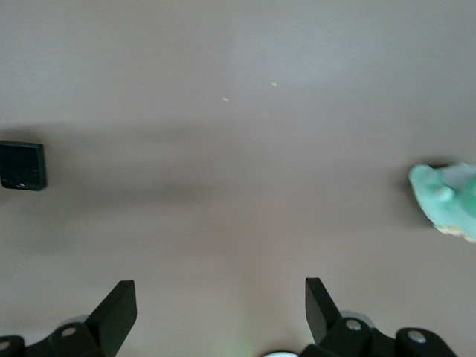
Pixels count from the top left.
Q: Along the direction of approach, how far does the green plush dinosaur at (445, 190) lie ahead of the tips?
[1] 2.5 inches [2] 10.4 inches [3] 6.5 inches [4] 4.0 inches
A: [2] 10.4 inches
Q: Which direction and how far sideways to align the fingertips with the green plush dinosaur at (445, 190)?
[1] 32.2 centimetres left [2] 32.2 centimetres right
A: [2] 32.2 centimetres right
